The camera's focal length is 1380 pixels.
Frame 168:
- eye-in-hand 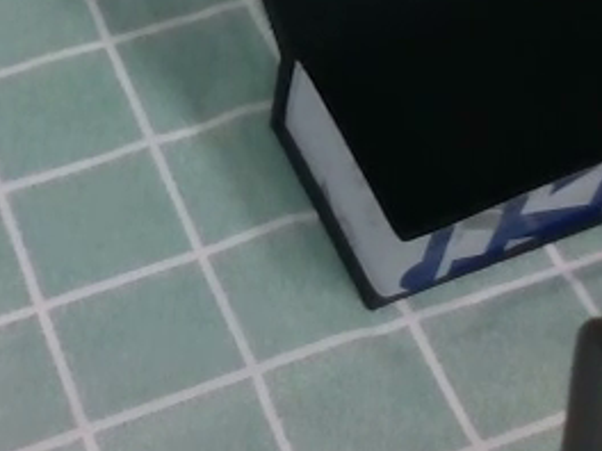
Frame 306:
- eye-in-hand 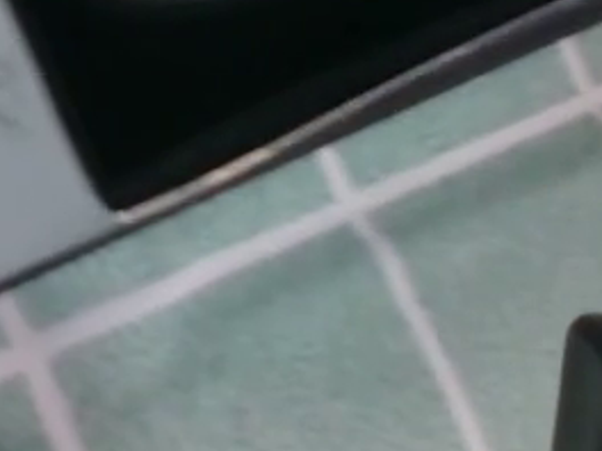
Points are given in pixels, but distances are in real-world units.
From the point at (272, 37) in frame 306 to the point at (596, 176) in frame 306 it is 8.2 centimeters.
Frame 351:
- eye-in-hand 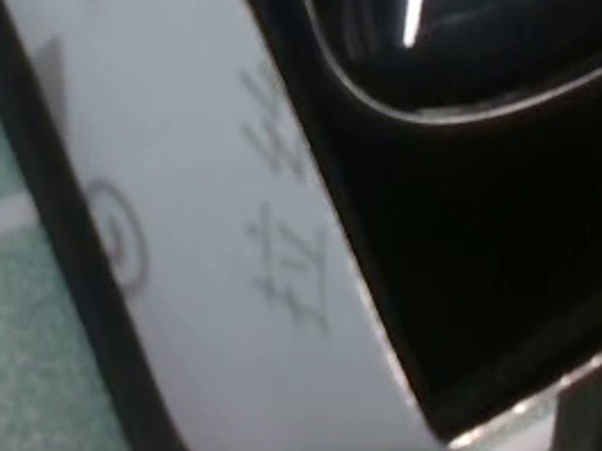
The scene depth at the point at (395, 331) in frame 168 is 38.4 centimeters.
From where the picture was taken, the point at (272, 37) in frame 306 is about 12.1 centimeters away.
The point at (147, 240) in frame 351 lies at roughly 11.0 centimeters from the camera.
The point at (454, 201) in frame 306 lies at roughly 17.6 centimeters from the camera.
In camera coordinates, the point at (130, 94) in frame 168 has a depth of 41.3 centimeters.
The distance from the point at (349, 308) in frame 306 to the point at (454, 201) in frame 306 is 2.3 centimeters.
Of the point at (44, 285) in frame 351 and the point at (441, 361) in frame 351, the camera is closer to the point at (441, 361) in frame 351.
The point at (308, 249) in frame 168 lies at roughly 39.3 centimeters from the camera.
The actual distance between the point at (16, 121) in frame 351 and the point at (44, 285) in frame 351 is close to 1.4 centimeters.
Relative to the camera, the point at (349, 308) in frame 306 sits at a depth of 16.2 centimeters.
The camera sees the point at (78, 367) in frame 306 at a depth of 14.0 centimeters.
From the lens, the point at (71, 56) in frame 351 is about 10.9 centimeters away.
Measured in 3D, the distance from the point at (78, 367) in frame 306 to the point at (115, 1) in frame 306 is 4.4 centimeters.
